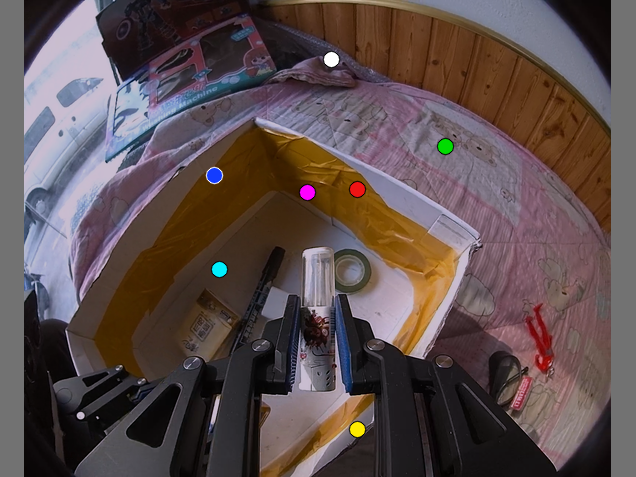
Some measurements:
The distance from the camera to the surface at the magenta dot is 9 inches.
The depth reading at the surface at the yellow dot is 3 inches.
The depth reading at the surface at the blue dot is 8 inches.
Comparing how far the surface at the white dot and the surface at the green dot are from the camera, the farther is the surface at the white dot.
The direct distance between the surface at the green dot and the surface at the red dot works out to 11 inches.
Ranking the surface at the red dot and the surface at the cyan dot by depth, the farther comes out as the surface at the cyan dot.
